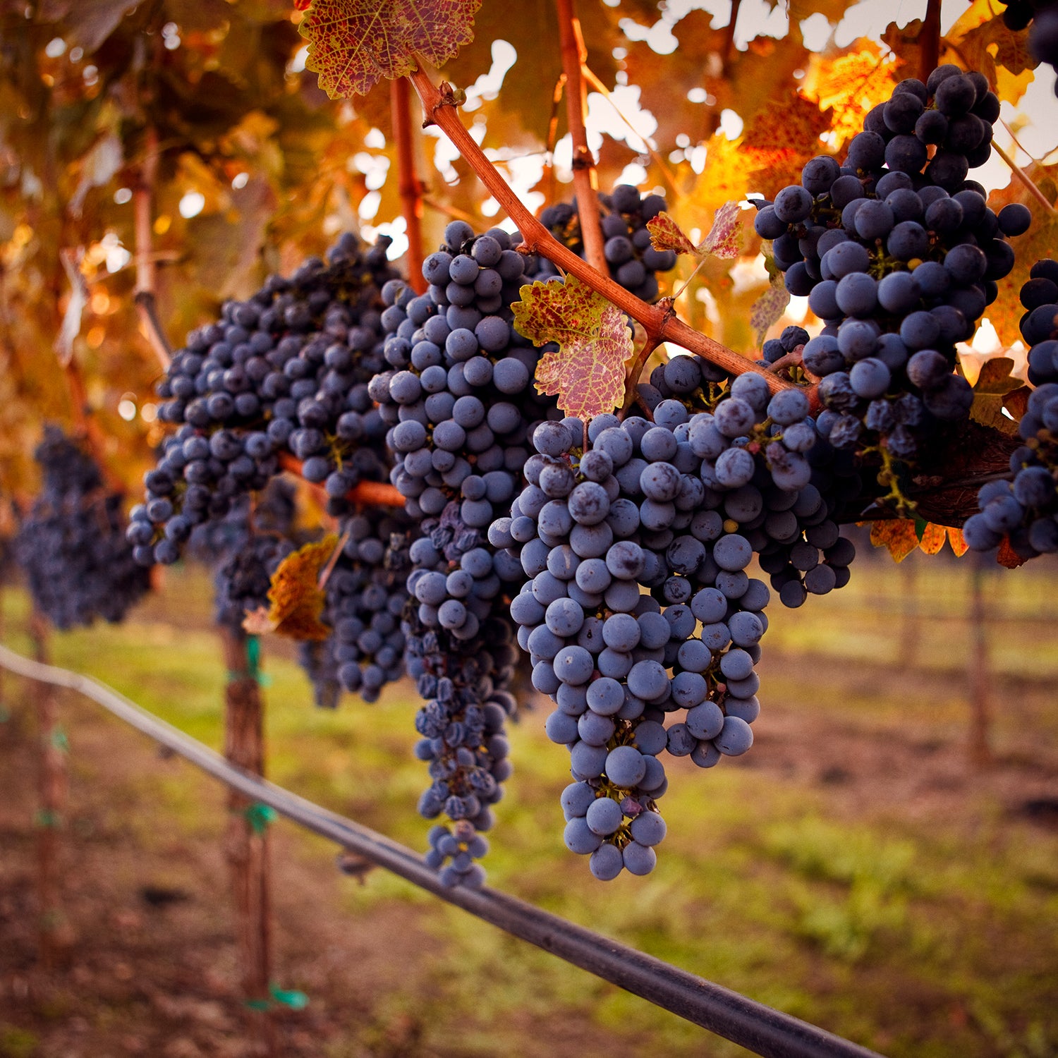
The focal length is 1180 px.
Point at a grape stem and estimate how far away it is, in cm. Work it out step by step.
Location: (565, 256)
Opposite edges: (410, 75), (778, 389)
Span in pixels = sqrt((778 - 410)^2 + (389 - 75)^2) = 484 px
Actual span ≈ 18.3 cm
Distance = focal length * actual span / span in pixels = 1180 * 18.3 / 484 = 44.6 cm
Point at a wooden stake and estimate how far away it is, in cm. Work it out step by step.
Location: (49, 807)
Opposite edges: (36, 611), (52, 966)
Span in pixels = sqrt((52 - 36)^2 + (966 - 611)^2) = 355 px
Actual span ≈ 47.1 cm
Distance = focal length * actual span / span in pixels = 1180 * 47.1 / 355 = 156.6 cm
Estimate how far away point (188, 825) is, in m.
2.122
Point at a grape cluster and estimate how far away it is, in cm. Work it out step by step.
Location: (455, 501)
Opposite edges: (460, 221), (460, 882)
Span in pixels = 882 - 221 = 661 px
Actual span ≈ 26.9 cm
Distance = focal length * actual span / span in pixels = 1180 * 26.9 / 661 = 48.0 cm
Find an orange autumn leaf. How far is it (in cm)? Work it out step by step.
Location: (578, 345)
Opposite edges: (547, 283), (606, 410)
Span in pixels = sqrt((606 - 547)^2 + (410 - 283)^2) = 140 px
Actual span ≈ 5.3 cm
Distance = focal length * actual span / span in pixels = 1180 * 5.3 / 140 = 44.7 cm
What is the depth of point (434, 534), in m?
0.486
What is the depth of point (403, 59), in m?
0.457
